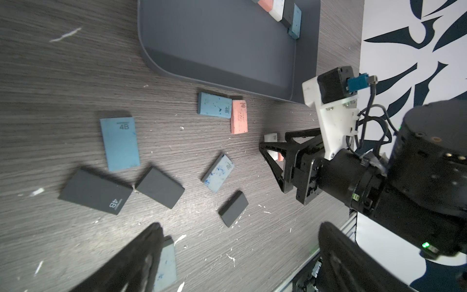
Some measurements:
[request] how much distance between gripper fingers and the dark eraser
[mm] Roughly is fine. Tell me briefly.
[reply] The dark eraser lies roughly 149 mm from the fingertips.
